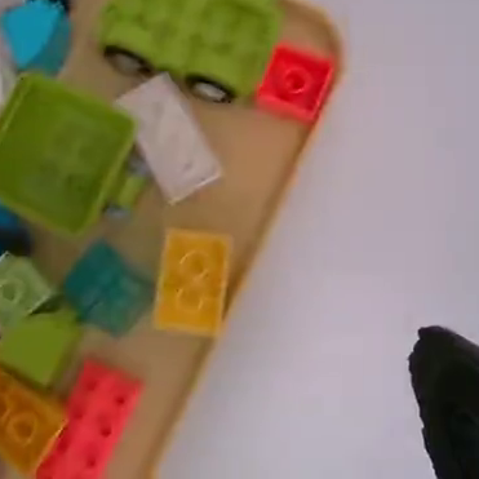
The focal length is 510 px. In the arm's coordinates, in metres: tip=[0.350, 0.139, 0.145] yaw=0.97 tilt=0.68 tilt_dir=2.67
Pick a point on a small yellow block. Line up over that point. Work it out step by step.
Small yellow block: at (194, 280)
Where the gripper would land: (203, 312)
Error right in the picture ≈ -0.004 m
Error up in the picture ≈ 0.014 m
Picture right, in the arm's axes = (cos(yaw), sin(yaw)) = (cos(0.97), sin(0.97)) = (0.565, 0.825)
Picture up, in the arm's axes = (-sin(yaw), cos(yaw)) = (-0.825, 0.565)
Move = error right × picture right + error up × picture up = -0.004 × (0.565, 0.825) + 0.014 × (-0.825, 0.565) = (-0.014, 0.005) m
New position = tip + move = (0.350, 0.139) + (-0.014, 0.005) = (0.336, 0.144) m
Length of the move = √((-0.014)² + 0.005²) = 0.015 m
Lined up already (within 0.02 m)? 0.015 < 0.02, so yes
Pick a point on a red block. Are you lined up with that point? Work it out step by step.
Red block: at (297, 83)
Where the gripper would land: (203, 312)
Error right in the picture ≈ 0.052 m
Error up in the picture ≈ 0.114 m
Picture right, in the arm's axes = (cos(yaw), sin(yaw)) = (cos(0.97), sin(0.97)) = (0.565, 0.825)
Picture up, in the arm's axes = (-sin(yaw), cos(yaw)) = (-0.825, 0.565)
Move = error right × picture right + error up × picture up = 0.052 × (0.565, 0.825) + 0.114 × (-0.825, 0.565) = (-0.065, 0.107) m
New position = tip + move = (0.350, 0.139) + (-0.065, 0.107) = (0.285, 0.246) m
Length of the move = √((-0.065)² + 0.107²) = 0.125 m
Lined up (within 0.02 m)? 0.125 ≥ 0.02, so no
